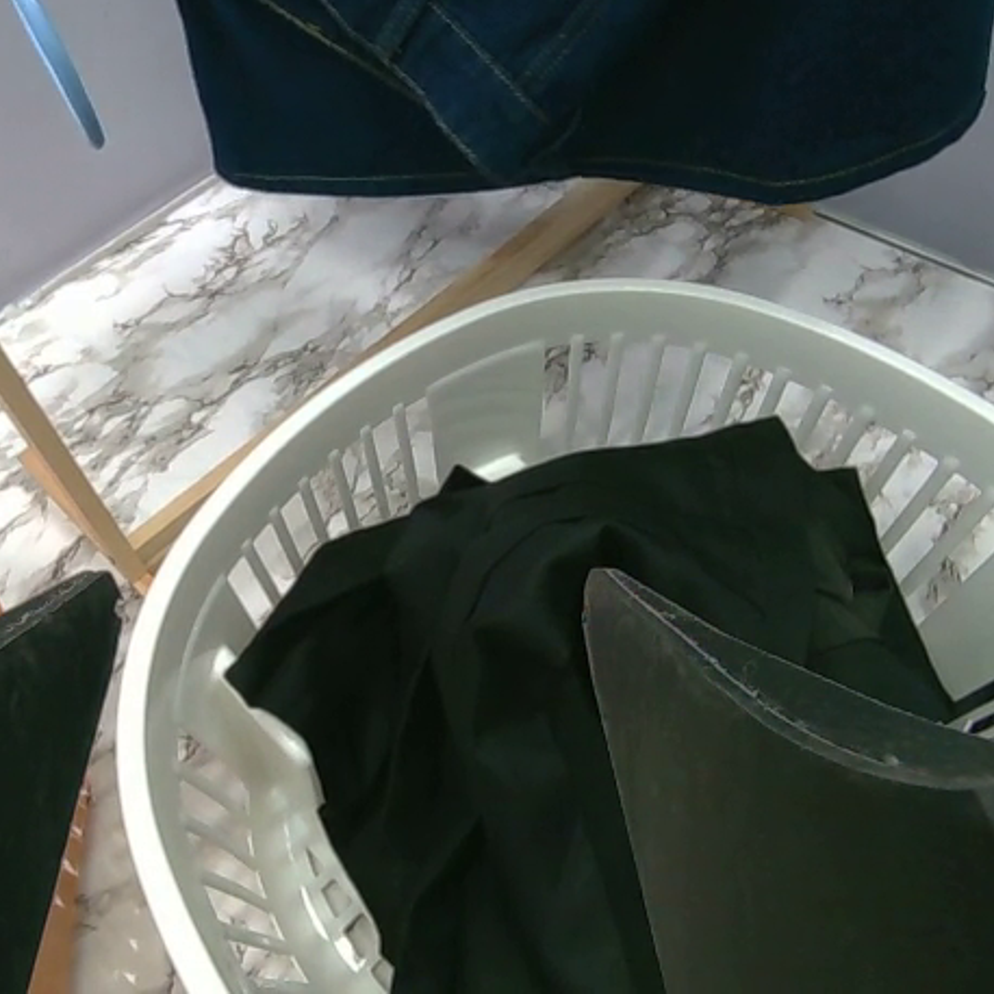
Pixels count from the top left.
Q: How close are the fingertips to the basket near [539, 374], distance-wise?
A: 14.0 in
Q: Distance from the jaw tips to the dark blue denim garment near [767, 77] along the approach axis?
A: 12.7 in
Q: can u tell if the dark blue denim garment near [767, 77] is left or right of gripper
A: right
